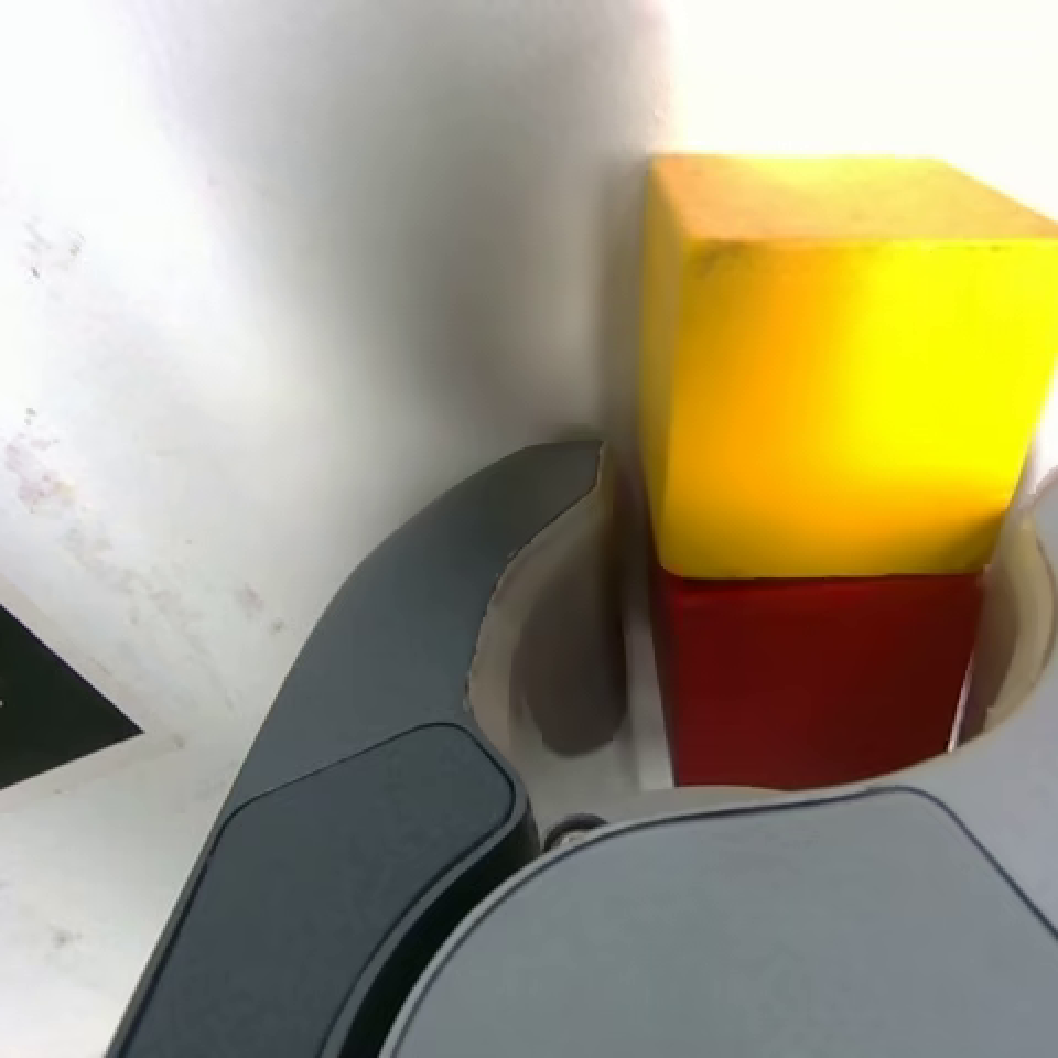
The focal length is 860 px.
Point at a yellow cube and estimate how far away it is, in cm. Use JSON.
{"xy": [856, 318], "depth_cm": 8.4}
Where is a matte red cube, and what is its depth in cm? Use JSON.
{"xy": [801, 684], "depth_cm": 10.9}
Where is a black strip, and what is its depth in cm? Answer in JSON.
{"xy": [51, 717], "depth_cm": 16.5}
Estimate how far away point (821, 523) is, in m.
0.097
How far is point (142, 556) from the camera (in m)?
0.145
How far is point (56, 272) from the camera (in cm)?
11.8
